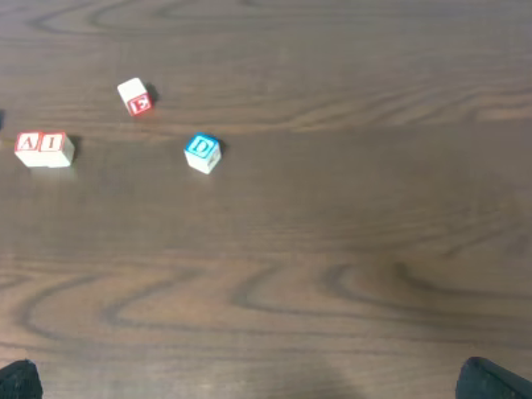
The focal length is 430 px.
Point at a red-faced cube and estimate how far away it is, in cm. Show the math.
Pixel: (133, 93)
Edges: (127, 81), (143, 111)
Apparent span = sqrt((143 - 127)**2 + (111 - 81)**2) = 34 px
Physical span ~ 4.2 cm
Distance = focal length * physical span / apparent span = 430 * 4.2 / 34 = 53.1 cm
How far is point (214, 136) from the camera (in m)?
0.537
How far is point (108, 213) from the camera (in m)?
0.503
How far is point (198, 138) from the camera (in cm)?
49.8
